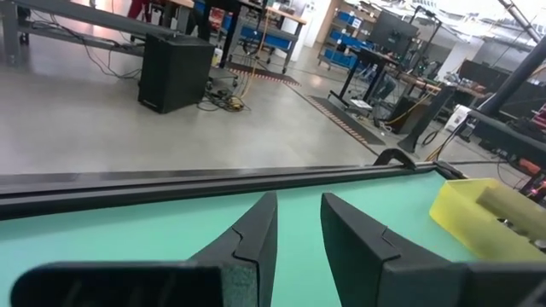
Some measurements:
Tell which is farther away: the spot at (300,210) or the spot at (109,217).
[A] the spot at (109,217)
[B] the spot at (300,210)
[B] the spot at (300,210)
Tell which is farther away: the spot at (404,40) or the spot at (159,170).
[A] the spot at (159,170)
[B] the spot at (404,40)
[B] the spot at (404,40)
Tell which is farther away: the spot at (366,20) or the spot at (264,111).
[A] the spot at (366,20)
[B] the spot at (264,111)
[A] the spot at (366,20)
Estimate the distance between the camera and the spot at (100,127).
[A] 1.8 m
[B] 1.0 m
[A] 1.8 m
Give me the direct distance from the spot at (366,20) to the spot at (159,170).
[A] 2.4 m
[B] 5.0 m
[B] 5.0 m
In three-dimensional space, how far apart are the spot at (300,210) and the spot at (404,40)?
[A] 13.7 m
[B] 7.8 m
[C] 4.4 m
[C] 4.4 m
